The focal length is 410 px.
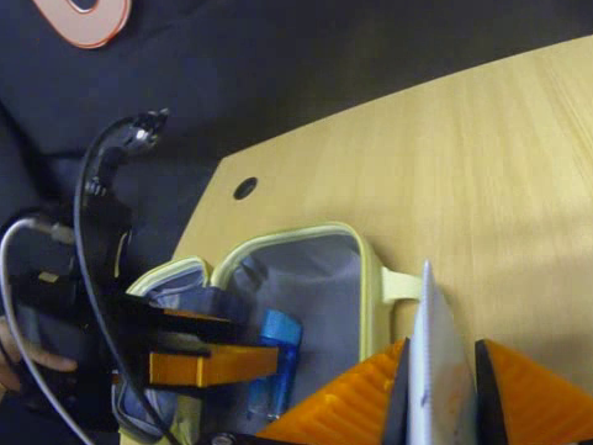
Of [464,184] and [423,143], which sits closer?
[464,184]

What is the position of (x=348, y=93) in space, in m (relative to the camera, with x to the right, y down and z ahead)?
(0.078, -0.243, 0.624)

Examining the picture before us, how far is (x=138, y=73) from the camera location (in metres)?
0.637

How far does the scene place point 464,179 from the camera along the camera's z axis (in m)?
0.434

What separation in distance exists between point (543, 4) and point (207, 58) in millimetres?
527

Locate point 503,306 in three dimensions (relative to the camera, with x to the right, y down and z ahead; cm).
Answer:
(18.1, 9.3, 31.8)

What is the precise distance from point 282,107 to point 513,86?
0.391 metres

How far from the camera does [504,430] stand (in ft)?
0.251

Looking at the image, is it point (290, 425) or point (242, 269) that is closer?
point (290, 425)

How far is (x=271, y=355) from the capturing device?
35.7cm

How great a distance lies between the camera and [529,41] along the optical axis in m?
0.455

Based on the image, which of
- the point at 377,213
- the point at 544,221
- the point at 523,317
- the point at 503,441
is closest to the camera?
the point at 503,441

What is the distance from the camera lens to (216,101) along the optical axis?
68.1cm

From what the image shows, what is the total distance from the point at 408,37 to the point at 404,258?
362 mm

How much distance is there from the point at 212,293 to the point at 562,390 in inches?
16.51

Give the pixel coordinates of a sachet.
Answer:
(434,388)

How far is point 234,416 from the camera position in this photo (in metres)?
0.377

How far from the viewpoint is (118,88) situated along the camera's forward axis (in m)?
0.675
